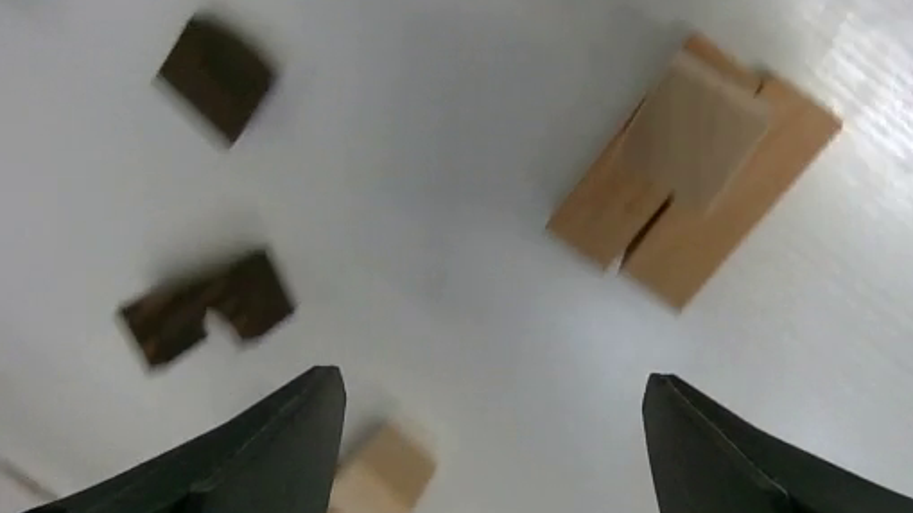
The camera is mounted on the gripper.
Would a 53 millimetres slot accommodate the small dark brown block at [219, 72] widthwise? yes
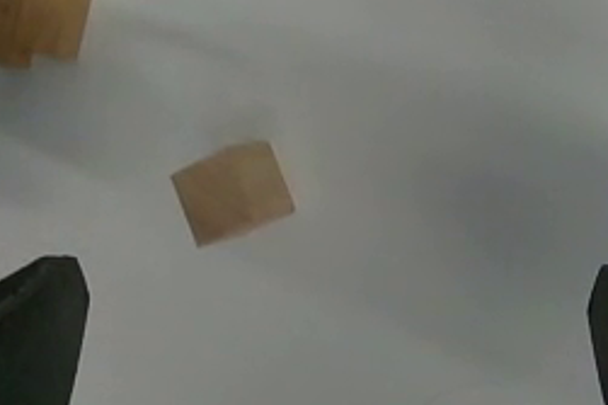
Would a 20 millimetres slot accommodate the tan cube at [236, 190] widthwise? no
